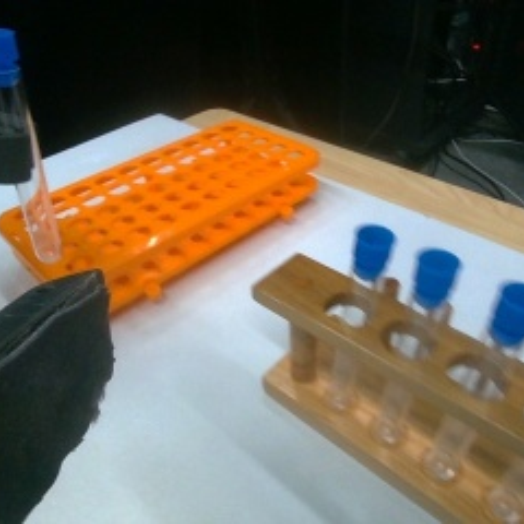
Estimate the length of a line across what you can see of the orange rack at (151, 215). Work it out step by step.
Actual size ~ 23.9 cm
Opposite edges: (32, 274), (316, 156)
Size in pixels = sqrt((316 - 32)**2 + (274 - 156)**2) = 308 px
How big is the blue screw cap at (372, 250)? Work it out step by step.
Actual size ~ 2.1 cm
Opposite edges: (368, 278), (377, 226)
Size in pixels = sqrt((377 - 368)**2 + (278 - 226)**2) = 53 px
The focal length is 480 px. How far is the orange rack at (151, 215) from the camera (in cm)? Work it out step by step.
Depth = focal length * actual size / size in pixels = 480 * 23.9 / 308 = 37.2 cm
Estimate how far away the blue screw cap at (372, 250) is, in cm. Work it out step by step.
Depth = focal length * actual size / size in pixels = 480 * 2.1 / 53 = 19.0 cm
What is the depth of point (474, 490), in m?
0.216
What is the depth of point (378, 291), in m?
0.202
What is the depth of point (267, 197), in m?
0.412
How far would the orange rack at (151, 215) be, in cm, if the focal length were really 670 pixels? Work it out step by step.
Depth = focal length * actual size / size in pixels = 670 * 23.9 / 308 = 52.0 cm
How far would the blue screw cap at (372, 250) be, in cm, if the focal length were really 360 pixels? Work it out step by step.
Depth = focal length * actual size / size in pixels = 360 * 2.1 / 53 = 14.3 cm
